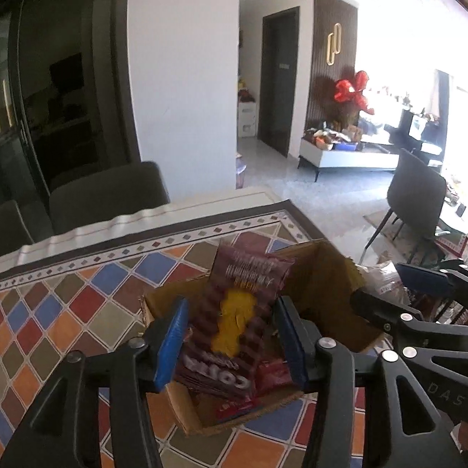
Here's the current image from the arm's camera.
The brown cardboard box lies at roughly 297 mm from the camera.
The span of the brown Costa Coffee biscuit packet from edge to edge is 36 mm.
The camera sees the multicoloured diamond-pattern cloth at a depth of 359 mm.
